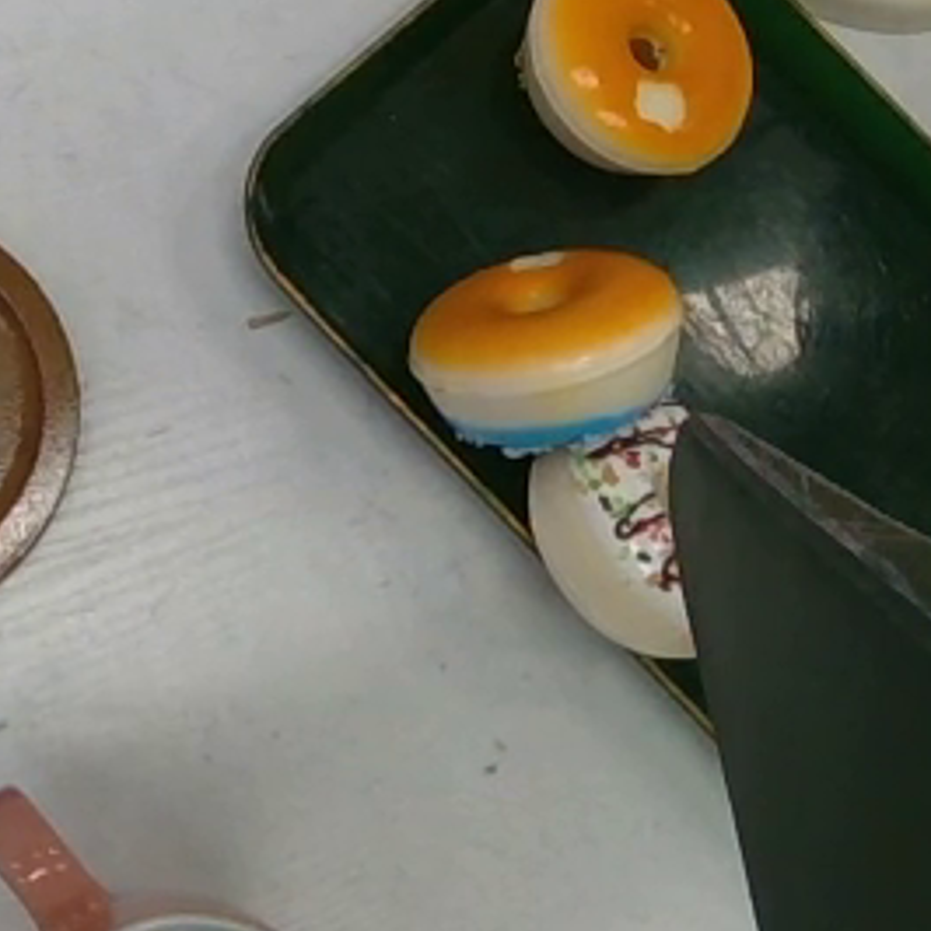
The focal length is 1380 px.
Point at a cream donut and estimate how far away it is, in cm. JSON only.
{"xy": [544, 351], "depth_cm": 32.4}
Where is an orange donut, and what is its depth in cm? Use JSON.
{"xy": [635, 47], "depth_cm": 38.8}
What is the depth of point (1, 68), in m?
0.37
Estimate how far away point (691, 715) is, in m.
0.36
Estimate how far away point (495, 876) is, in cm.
34.7
